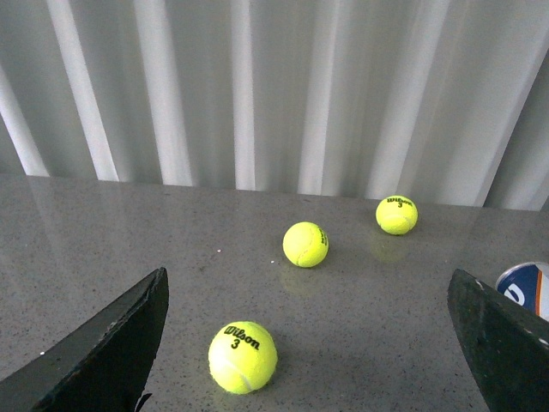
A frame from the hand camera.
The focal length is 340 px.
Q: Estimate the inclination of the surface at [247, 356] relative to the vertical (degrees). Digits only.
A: 54
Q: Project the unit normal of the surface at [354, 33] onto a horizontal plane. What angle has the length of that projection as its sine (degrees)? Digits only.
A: 88
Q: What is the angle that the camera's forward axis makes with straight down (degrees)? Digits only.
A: 60
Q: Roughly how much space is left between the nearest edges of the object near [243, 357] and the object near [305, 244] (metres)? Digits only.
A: 0.159
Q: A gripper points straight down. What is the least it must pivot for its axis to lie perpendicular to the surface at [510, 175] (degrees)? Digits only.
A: 86
